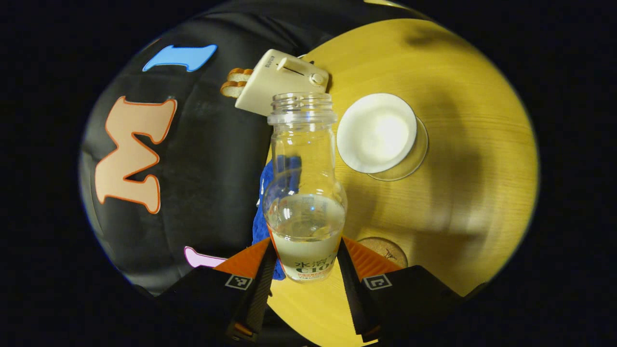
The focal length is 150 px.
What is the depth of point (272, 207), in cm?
9.1
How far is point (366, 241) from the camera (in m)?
0.17
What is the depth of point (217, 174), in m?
0.38
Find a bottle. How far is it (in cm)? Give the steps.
Location: (304, 192)
Opposite edges: (267, 187), (342, 187)
Size in the image = 342 − 267 = 75 px
Physical size ≈ 4.7 cm
Distance = focal length × physical size ÷ size in the image = 150 × 4.7 ÷ 75 = 9.4 cm
